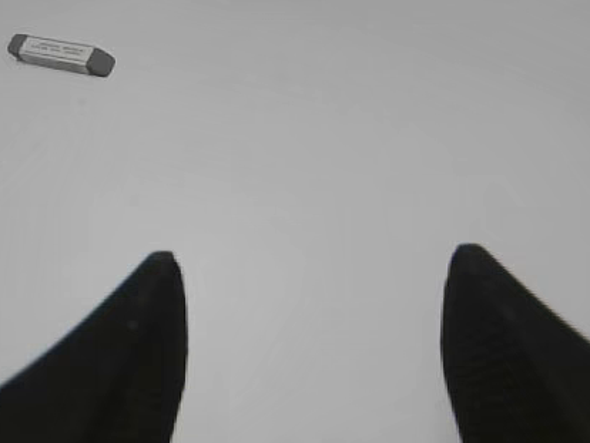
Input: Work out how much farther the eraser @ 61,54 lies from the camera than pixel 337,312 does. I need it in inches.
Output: 3.0 in.
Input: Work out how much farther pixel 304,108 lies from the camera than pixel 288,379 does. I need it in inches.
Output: 2.7 in.
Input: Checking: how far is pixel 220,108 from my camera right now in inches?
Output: 16.7 in.
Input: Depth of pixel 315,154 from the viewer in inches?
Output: 15.9 in.
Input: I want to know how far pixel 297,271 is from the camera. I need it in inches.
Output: 14.7 in.
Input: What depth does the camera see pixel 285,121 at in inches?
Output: 16.4 in.
